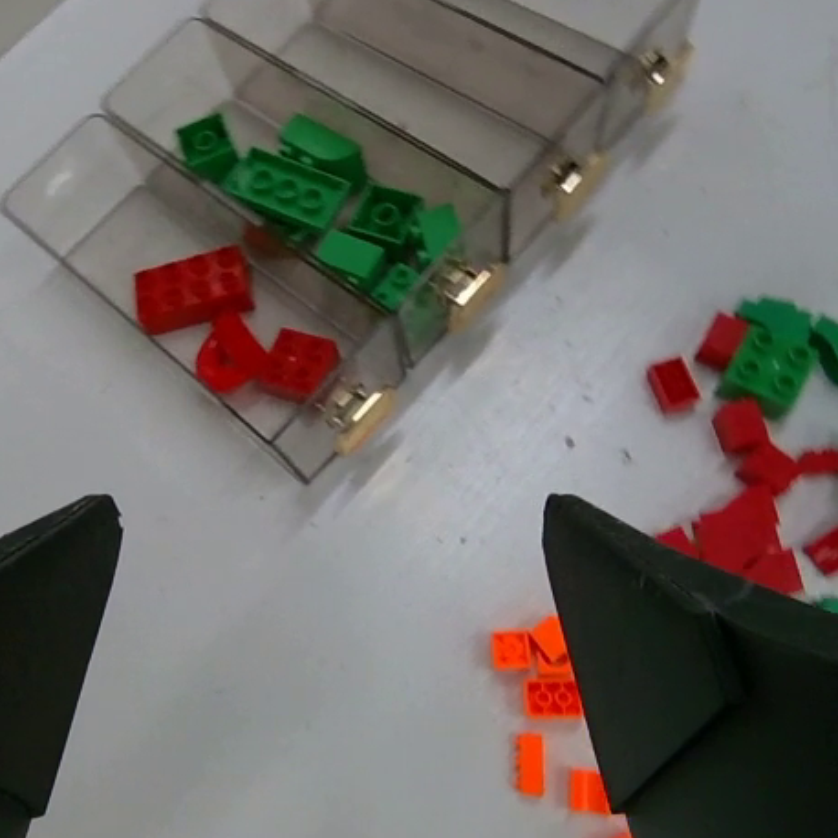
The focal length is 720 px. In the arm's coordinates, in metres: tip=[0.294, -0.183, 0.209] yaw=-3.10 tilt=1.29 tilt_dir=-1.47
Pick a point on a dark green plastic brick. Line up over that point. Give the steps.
Dark green plastic brick: at (207, 147)
Where the gripper would land: (423, 630)
Gap right in the image: about -0.113 m
Gap up in the image: about 0.274 m
Image right, in the arm's axes = (cos(yaw), sin(yaw)) = (cos(-3.10), sin(-3.10)) = (-0.999, -0.042)
Image up, in the arm's axes = (-sin(yaw), cos(yaw)) = (0.042, -0.999)
Move = gap right * image right + gap up * image up = -0.113 * (-0.999, -0.042) + 0.274 * (0.042, -0.999) = (0.124, -0.269) m
New position = tip + move = (0.294, -0.183) + (0.124, -0.269) = (0.418, -0.452) m
Length of the move = sqrt(0.124^2 + (-0.269)^2) = 0.296 m
Lined up already (within 0.02 m)? 0.296 >= 0.02, so no
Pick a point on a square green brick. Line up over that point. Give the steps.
Square green brick: at (381, 220)
Where the gripper would land: (423, 630)
Gap right in the image: about -0.011 m
Gap up in the image: about 0.213 m
Image right, in the arm's axes = (cos(yaw), sin(yaw)) = (cos(-3.10), sin(-3.10)) = (-0.999, -0.042)
Image up, in the arm's axes = (-sin(yaw), cos(yaw)) = (0.042, -0.999)
Move = gap right * image right + gap up * image up = -0.011 * (-0.999, -0.042) + 0.213 * (0.042, -0.999) = (0.020, -0.212) m
New position = tip + move = (0.294, -0.183) + (0.020, -0.212) = (0.314, -0.395) m
Length of the move = sqrt(0.020^2 + (-0.212)^2) = 0.213 m
Lined up already (within 0.02 m)? 0.213 >= 0.02, so no
